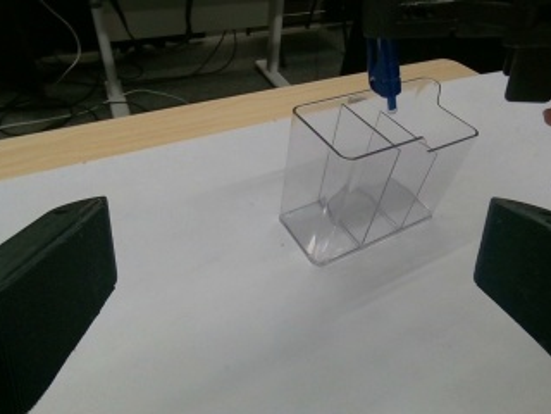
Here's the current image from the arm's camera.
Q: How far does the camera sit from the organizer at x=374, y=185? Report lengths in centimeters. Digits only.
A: 23.7
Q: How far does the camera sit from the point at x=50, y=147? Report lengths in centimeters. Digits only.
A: 37.9
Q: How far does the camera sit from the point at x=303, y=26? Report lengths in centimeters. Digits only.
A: 235.1
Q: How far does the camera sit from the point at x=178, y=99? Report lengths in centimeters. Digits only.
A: 164.4
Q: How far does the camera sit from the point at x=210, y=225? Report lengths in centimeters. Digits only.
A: 29.7
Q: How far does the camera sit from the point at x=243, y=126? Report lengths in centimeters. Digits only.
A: 43.4
